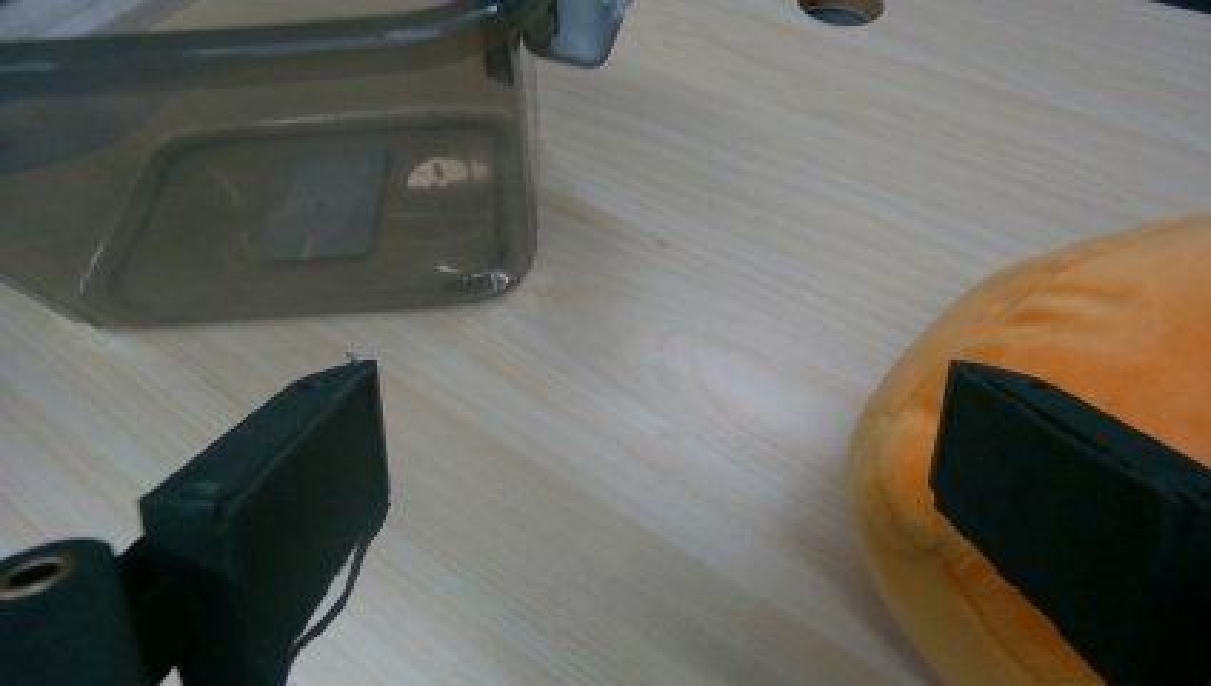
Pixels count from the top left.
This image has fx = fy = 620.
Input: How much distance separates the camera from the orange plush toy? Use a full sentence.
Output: The camera sees the orange plush toy at a depth of 0.130 m.
